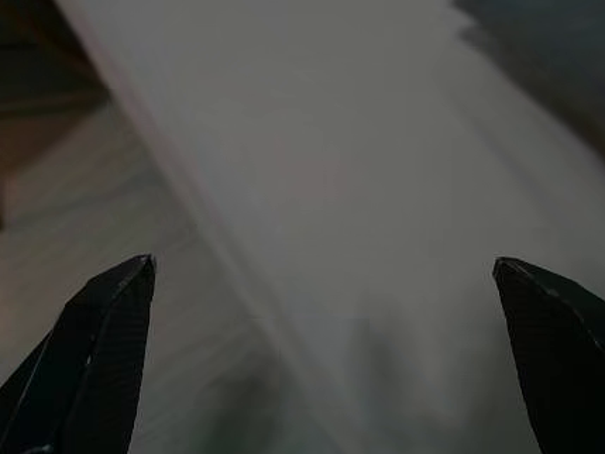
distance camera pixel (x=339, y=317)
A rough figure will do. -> 0.31 m
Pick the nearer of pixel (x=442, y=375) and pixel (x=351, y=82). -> Pixel (x=442, y=375)
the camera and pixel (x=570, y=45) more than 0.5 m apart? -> No
